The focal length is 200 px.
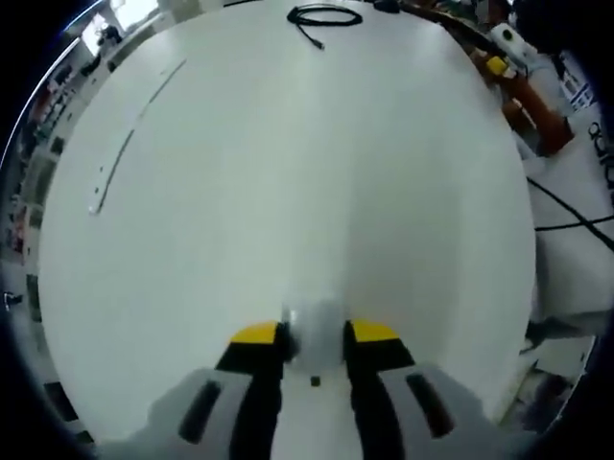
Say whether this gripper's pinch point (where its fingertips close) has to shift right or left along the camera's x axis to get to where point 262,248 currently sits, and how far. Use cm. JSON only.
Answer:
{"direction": "left", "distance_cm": 3.3}

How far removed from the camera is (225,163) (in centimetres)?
15.8

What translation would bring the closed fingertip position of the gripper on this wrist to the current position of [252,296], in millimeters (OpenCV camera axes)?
(-40, -2, 12)

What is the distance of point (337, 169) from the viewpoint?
154 millimetres

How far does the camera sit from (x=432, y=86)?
0.178 meters

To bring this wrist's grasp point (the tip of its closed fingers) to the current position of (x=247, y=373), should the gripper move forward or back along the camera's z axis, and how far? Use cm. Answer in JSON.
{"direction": "back", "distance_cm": 6.2}

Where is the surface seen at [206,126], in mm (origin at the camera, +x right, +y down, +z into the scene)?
(-109, -108, 169)

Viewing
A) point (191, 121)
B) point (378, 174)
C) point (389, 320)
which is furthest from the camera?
point (191, 121)

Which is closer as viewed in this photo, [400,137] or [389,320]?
[389,320]

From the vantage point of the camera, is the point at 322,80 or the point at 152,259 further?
the point at 322,80

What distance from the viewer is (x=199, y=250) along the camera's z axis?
0.144 metres

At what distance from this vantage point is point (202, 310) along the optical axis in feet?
0.442

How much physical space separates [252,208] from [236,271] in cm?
4.9

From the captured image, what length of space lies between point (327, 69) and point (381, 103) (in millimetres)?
81

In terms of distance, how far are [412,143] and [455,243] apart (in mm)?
98

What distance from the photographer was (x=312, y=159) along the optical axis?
0.512ft

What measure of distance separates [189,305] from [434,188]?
0.229 metres

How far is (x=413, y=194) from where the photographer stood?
14.8cm

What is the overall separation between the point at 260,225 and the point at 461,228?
0.558ft

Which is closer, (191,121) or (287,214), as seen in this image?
(287,214)

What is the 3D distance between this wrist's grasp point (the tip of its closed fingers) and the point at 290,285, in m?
0.022

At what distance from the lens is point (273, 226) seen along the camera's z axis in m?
0.146

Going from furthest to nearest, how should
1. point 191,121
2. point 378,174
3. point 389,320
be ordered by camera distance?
point 191,121 → point 378,174 → point 389,320

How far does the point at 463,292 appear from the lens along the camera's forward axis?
13.1cm

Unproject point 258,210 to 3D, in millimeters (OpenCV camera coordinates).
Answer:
(-40, -15, 149)

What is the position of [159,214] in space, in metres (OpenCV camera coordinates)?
(-0.144, -0.015, 0.152)

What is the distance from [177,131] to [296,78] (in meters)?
0.147
